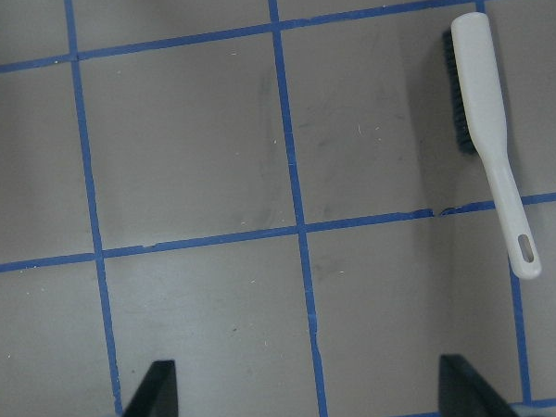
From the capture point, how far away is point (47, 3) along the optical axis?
1.667 ft

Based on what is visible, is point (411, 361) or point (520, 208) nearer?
point (520, 208)

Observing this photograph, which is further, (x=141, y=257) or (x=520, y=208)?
(x=141, y=257)

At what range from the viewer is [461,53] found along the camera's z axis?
45.0 centimetres

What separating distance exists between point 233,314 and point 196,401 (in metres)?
0.115

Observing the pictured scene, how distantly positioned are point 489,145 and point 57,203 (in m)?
0.489

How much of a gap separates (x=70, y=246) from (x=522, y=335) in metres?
0.543

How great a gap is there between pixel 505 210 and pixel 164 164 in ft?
1.219

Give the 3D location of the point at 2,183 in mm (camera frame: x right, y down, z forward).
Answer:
(-333, -30, 513)

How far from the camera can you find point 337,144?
1.651ft

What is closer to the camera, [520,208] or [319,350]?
[520,208]

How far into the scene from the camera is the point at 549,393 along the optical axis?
50.2cm

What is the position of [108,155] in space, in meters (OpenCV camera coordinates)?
(-0.201, -0.063, 0.510)

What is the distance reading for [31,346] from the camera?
51.6 cm

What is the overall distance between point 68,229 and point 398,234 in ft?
1.286

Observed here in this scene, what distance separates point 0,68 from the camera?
0.511 metres

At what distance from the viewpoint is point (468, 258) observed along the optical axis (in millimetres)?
502

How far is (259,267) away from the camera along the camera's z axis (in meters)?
0.508

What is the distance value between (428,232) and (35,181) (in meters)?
0.470

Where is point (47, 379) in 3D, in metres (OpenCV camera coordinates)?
(-0.281, 0.208, 0.516)

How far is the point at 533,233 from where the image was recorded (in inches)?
19.65
